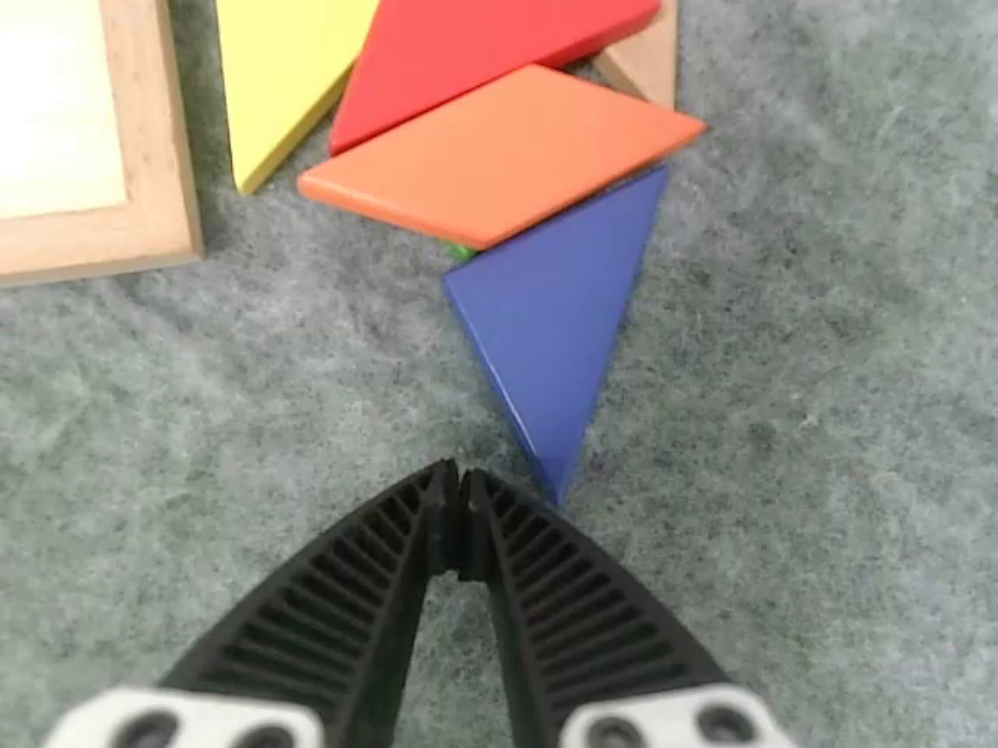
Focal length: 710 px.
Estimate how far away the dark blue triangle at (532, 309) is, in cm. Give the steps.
Real span ≈ 3.3 cm
Endpoints: (443, 281), (615, 336)
Span in pixels = √((615 - 443)² + (336 - 281)²) = 181 px
Distance from the camera = focal length · real span / span in pixels = 710 · 3.3 / 181 = 12.9 cm
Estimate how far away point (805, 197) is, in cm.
14.8
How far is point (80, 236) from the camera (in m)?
0.123
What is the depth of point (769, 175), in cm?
14.8
